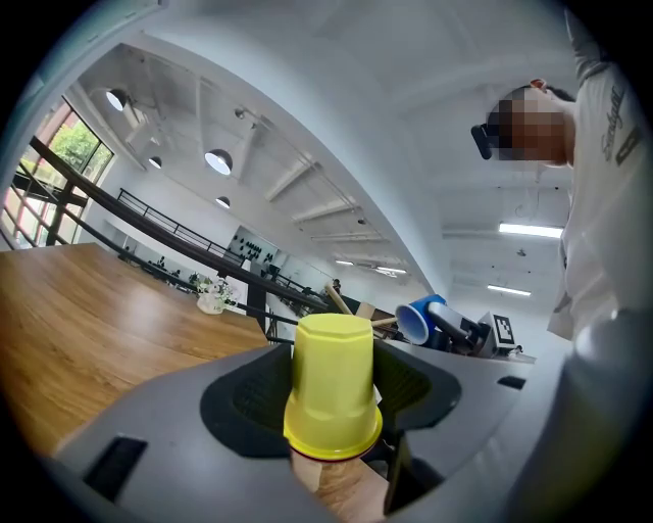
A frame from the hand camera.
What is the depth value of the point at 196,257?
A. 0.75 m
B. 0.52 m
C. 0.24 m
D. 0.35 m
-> A.
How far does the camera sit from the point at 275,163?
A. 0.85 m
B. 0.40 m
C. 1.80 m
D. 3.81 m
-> D.
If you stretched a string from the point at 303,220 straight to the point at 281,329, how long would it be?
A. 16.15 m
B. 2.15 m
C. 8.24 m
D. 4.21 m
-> D.
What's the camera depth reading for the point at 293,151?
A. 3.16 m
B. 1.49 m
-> A.
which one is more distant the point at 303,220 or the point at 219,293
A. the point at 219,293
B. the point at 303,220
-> B.
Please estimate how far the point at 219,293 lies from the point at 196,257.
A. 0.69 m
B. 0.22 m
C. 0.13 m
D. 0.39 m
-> D.
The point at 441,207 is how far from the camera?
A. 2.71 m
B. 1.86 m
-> A.
